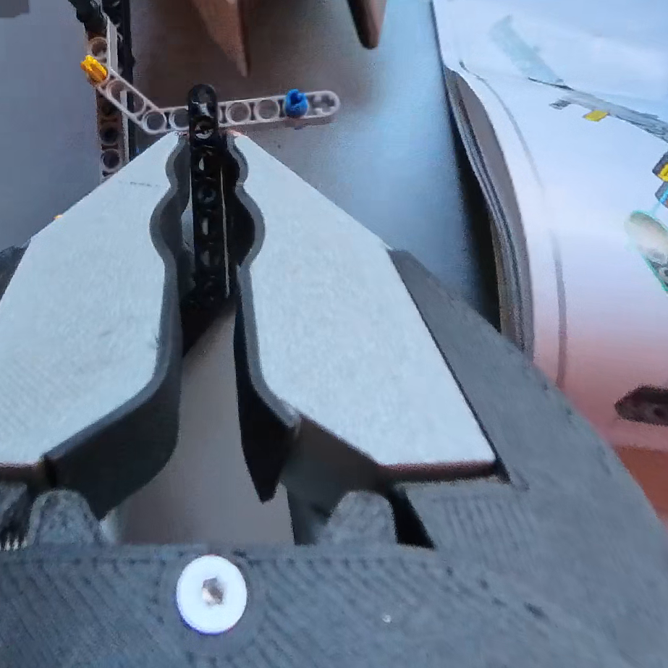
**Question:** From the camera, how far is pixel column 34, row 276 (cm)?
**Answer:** 8.2 cm.

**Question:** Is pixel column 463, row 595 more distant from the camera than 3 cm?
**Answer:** Yes.

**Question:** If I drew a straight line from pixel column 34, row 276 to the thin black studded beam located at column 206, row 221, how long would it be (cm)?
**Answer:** 6.2 cm.

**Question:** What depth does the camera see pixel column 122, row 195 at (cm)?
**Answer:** 10.0 cm.

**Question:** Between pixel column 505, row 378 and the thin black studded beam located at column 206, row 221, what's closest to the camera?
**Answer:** Pixel column 505, row 378.

